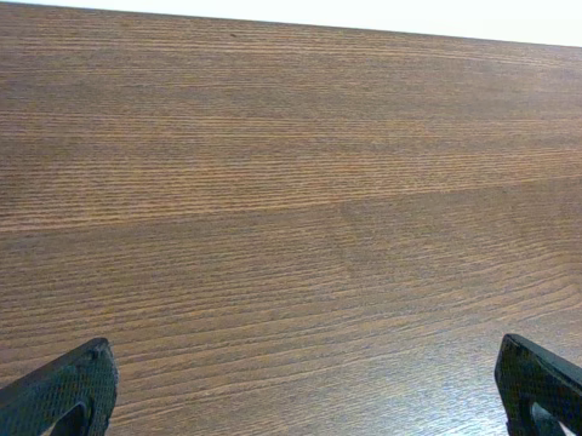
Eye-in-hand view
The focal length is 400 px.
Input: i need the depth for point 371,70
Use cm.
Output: 31.4
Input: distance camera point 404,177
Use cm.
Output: 29.2
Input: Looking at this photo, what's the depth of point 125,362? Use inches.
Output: 8.2
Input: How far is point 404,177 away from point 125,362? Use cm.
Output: 21.8
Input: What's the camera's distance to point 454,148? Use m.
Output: 0.314
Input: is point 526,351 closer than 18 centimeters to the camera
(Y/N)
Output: Y
